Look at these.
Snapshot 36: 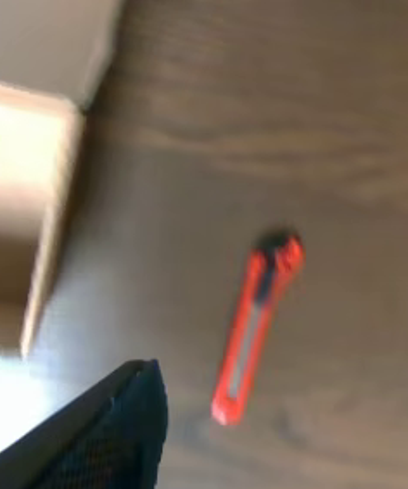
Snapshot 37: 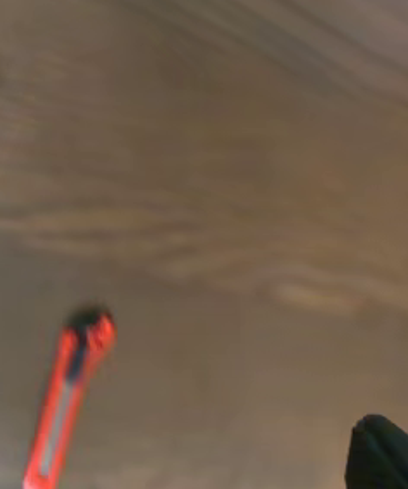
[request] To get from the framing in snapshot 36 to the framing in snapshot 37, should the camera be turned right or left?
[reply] right
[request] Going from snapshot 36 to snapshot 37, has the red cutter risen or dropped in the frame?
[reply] dropped
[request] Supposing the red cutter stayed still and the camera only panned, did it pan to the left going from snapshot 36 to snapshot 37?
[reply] no
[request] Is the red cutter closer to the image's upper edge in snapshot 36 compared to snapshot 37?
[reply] yes
